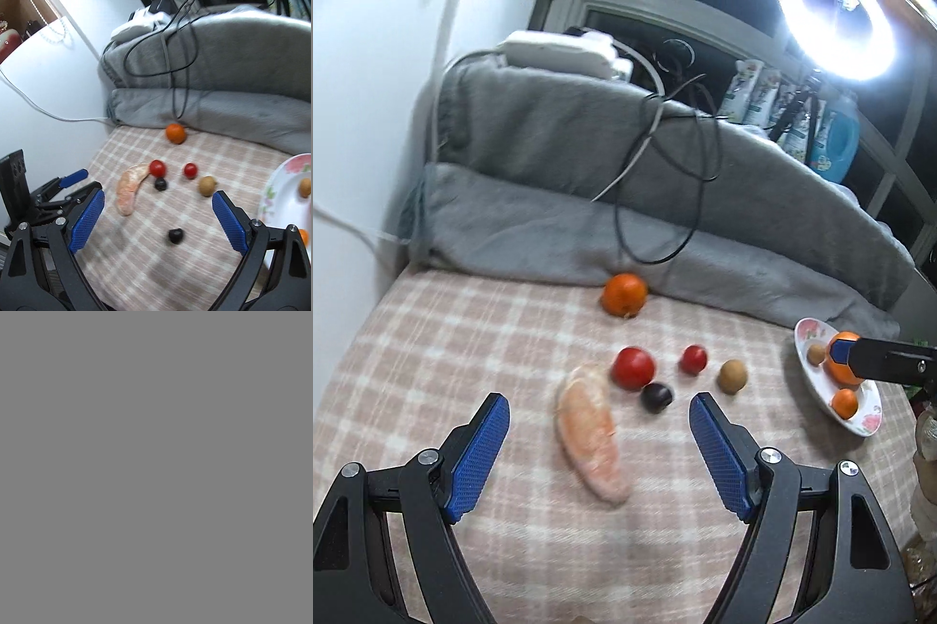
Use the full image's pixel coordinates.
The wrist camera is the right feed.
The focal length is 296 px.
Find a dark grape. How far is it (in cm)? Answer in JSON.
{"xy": [656, 397], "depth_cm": 21.4}
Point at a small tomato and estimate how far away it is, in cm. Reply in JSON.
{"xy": [693, 358], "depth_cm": 24.6}
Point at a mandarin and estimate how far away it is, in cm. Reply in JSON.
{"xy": [624, 294], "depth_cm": 26.8}
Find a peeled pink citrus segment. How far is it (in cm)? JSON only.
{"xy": [586, 431], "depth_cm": 17.2}
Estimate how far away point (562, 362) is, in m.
0.232
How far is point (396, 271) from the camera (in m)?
0.262
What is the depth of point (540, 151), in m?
0.265
